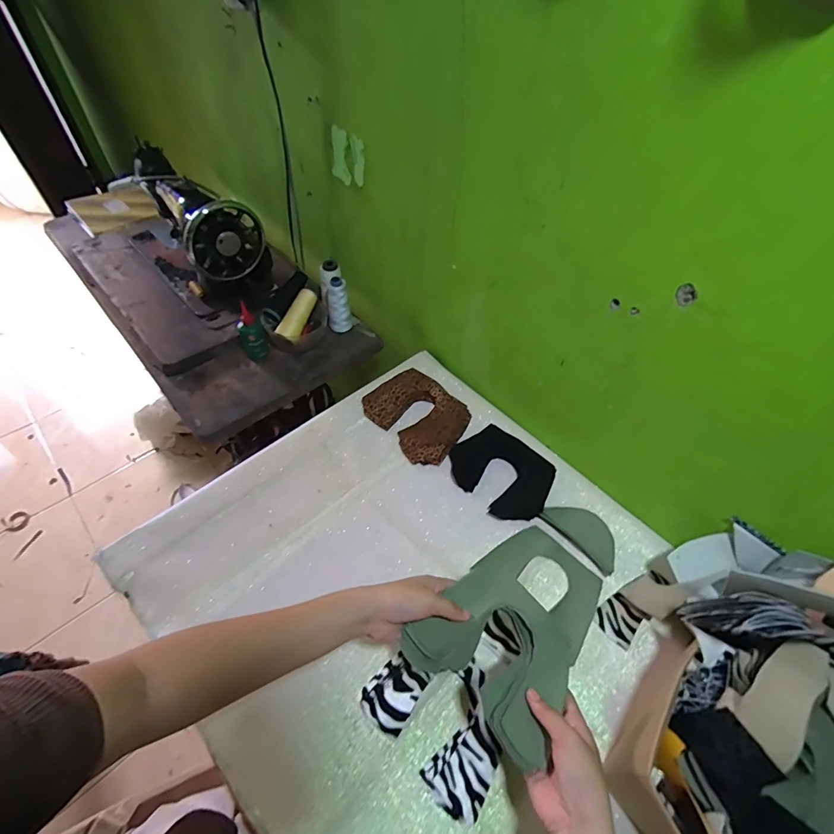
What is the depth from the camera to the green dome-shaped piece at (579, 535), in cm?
62.1
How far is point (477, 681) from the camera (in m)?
0.44
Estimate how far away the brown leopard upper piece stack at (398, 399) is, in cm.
74.1
